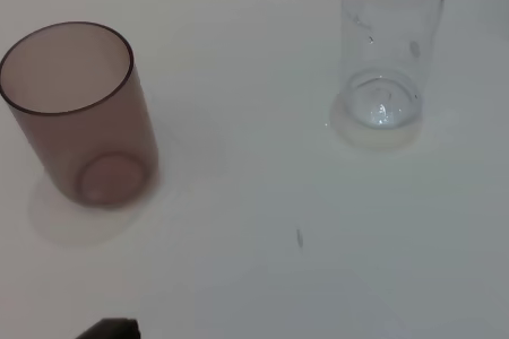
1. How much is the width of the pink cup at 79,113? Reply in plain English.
The pink cup at 79,113 is approximately 2.6 inches in width.
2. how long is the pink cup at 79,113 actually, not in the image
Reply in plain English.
The estimate for the length of the pink cup at 79,113 is 4.4 inches.
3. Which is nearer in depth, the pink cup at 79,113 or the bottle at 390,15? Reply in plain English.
Comparing the pink cup at 79,113 with the bottle at 390,15, the nearer to the camera is the pink cup.
